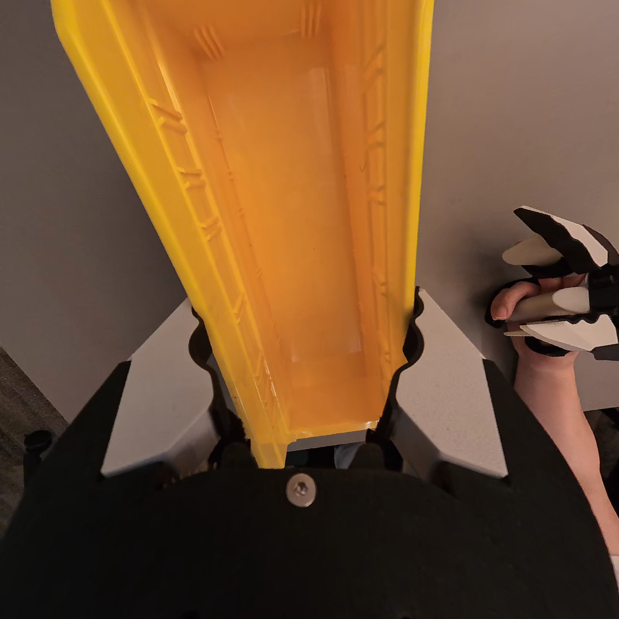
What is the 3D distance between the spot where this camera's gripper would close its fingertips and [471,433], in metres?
0.107

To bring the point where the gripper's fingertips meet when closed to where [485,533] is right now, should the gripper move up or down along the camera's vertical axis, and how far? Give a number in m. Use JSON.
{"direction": "down", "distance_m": 0.053}

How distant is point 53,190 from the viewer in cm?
24.8

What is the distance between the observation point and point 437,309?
0.109m

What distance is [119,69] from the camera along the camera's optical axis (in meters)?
0.085

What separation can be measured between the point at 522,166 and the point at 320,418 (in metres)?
0.310

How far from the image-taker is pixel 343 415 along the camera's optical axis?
224 millimetres

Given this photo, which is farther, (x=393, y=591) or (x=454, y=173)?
(x=454, y=173)

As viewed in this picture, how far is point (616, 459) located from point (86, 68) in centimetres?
261.7

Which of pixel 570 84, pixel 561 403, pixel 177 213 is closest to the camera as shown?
pixel 177 213

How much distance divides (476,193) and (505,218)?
0.148ft

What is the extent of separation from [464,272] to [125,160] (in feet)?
1.064

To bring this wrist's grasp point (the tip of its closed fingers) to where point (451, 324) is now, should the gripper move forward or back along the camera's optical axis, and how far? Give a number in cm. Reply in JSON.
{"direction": "back", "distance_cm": 5.3}

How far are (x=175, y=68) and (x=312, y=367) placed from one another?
0.223 m

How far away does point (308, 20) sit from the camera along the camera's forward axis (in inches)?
5.31

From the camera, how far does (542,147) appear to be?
0.813 ft

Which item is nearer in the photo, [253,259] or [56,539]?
[56,539]

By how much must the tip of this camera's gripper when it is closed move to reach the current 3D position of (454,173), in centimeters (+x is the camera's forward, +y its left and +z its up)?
(10.3, -14.3, 11.9)

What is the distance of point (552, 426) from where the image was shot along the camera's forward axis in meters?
0.363

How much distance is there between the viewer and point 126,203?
0.839ft

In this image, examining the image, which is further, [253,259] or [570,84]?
[570,84]

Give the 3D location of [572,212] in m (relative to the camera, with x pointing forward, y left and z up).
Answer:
(0.276, -0.279, 0.103)

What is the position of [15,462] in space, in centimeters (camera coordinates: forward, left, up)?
(152.7, 172.6, -89.7)

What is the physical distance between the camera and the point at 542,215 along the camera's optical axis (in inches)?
8.06

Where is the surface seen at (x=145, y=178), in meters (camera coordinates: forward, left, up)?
(0.090, 0.057, 0.045)

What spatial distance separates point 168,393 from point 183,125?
11.9cm

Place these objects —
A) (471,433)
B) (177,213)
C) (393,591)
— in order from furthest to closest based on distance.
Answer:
(177,213) → (471,433) → (393,591)
